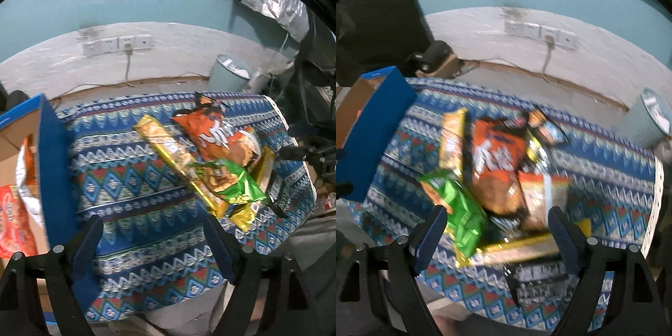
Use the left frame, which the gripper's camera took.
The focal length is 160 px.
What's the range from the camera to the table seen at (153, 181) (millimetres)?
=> Somewhere near 271 mm.
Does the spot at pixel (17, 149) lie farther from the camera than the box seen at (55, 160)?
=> Yep.
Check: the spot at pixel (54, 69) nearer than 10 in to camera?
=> Nope.
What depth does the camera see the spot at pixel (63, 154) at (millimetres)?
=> It's roughly 222 mm from the lens.
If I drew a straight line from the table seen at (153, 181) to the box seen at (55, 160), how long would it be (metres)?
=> Approximately 0.163 m.
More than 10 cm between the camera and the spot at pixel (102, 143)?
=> Yep.
